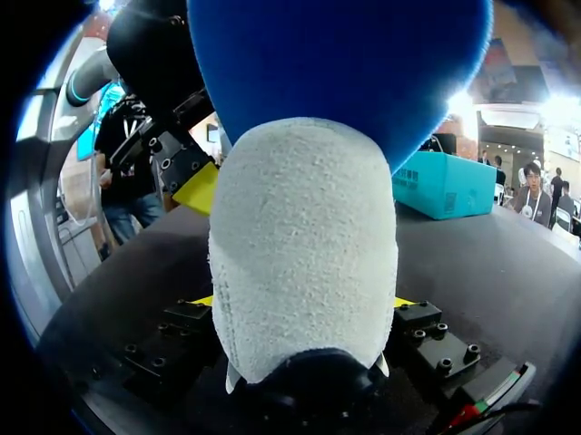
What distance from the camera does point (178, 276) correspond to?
0.18 m

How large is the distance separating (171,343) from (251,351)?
0.118 feet

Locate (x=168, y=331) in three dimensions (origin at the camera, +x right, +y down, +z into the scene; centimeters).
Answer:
(-5.4, 4.4, 5.3)

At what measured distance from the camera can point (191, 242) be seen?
27.1 centimetres

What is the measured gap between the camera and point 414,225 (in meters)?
0.31

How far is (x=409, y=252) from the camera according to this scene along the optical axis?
0.740 ft

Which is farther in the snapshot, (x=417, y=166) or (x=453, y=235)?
(x=417, y=166)

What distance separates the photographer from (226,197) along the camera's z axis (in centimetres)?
4.9

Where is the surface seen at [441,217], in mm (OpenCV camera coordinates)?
(293, -13, 329)

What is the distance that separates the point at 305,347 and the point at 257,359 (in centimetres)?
1.5

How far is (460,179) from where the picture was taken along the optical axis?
0.31 meters

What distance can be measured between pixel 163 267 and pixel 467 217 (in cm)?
60.1

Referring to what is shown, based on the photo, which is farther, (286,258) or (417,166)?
(417,166)

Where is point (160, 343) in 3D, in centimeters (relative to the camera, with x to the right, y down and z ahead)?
(-5.3, 4.5, 4.5)

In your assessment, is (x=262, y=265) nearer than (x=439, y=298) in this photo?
Yes

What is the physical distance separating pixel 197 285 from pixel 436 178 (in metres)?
0.45

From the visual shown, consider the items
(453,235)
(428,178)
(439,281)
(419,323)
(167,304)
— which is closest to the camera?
(419,323)

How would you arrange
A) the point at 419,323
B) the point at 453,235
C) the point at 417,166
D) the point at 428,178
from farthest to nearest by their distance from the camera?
the point at 417,166
the point at 428,178
the point at 453,235
the point at 419,323

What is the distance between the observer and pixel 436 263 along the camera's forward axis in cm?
19.4

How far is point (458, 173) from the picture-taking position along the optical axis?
0.30 metres

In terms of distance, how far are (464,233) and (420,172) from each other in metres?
0.17

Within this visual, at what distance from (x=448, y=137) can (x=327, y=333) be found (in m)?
6.27

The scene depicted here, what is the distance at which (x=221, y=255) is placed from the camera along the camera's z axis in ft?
0.16
